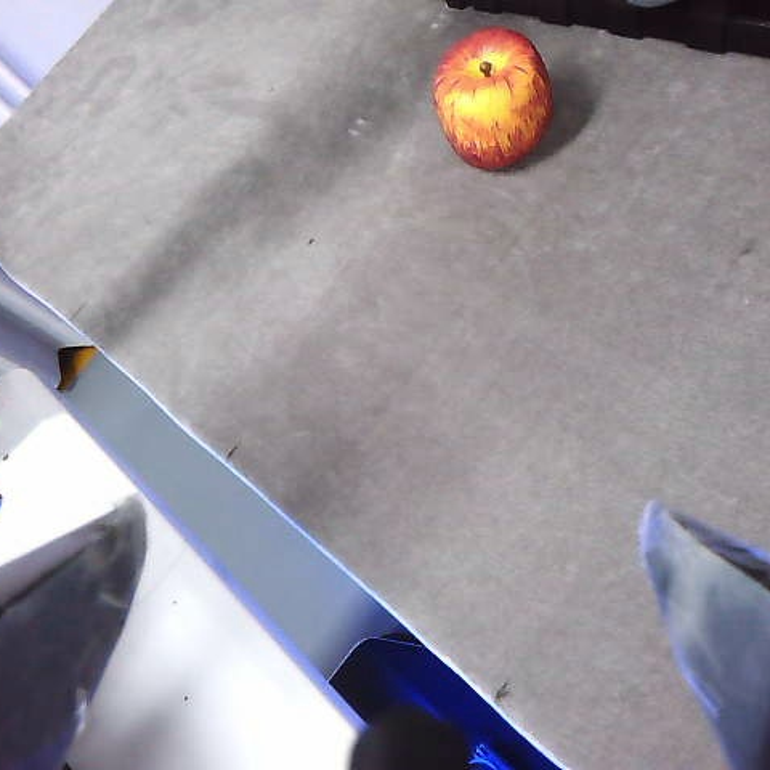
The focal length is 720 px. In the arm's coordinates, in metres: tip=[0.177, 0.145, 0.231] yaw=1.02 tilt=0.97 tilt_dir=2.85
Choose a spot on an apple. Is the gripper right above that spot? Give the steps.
Apple: pixel (491, 87)
Where the gripper would land: (579, 699)
Error right in the image ≈ 0.000 m
Error up in the image ≈ 0.308 m
Image right, in the arm's axes = (cos(yaw), sin(yaw)) = (cos(1.02), sin(1.02)) = (0.523, 0.852)
Image up, in the arm's axes = (-sin(yaw), cos(yaw)) = (-0.852, 0.523)
Move = error right × image right + error up × image up = 0.000 × (0.523, 0.852) + 0.308 × (-0.852, 0.523) = (-0.262, 0.161) m
Goal = tip + move = (0.177, 0.145) + (-0.262, 0.161) = (-0.085, 0.306) m
Length of the move = √((-0.262)² + 0.161²) = 0.308 m
Lined up (within 0.02 m)? 0.308 ≥ 0.02, so no
